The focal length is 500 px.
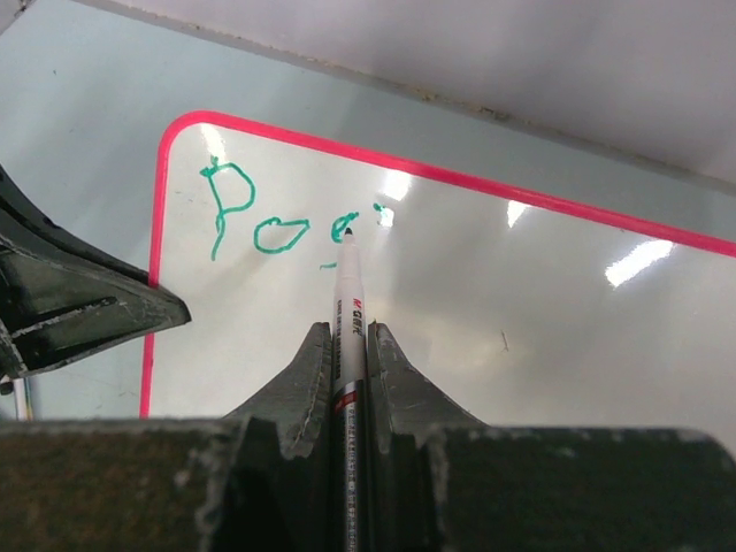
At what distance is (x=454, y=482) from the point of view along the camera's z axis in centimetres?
3.2

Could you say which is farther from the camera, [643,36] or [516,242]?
[643,36]

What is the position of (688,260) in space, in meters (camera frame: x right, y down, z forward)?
(0.134, -0.006, 0.209)

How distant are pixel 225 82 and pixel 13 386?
0.379m

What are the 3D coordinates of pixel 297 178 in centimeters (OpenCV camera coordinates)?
(-3.3, -4.5, 23.0)

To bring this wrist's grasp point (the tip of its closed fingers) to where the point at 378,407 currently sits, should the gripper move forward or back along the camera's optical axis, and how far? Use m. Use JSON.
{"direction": "back", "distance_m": 0.064}

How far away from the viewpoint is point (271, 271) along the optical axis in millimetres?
247

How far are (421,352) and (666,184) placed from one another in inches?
16.64

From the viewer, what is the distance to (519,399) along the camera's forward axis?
0.795 ft

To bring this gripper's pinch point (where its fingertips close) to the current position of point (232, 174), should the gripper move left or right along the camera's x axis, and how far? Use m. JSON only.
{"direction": "left", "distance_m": 0.060}

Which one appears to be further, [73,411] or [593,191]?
[593,191]

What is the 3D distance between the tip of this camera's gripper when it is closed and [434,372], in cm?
10.8

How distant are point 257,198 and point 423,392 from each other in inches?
6.67

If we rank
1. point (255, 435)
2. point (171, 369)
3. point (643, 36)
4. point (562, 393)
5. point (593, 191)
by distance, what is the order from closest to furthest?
point (255, 435) < point (562, 393) < point (171, 369) < point (643, 36) < point (593, 191)

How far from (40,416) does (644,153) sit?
0.633 metres

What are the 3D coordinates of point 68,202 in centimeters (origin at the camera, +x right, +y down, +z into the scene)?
(-29.7, -7.2, 47.9)

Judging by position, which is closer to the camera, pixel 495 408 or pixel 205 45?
pixel 495 408

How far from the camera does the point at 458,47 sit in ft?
1.697

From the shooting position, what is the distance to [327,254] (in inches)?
9.39

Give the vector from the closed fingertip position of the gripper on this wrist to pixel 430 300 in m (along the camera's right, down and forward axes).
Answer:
(0.034, -0.006, 0.086)

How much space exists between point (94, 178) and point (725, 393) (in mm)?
536

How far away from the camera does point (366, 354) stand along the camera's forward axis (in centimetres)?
11.6

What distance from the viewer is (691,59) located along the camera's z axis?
445mm

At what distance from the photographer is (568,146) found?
21.30 inches

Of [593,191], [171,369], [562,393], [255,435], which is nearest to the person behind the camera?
[255,435]

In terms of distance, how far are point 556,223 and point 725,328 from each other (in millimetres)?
85

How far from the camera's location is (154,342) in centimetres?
27.4
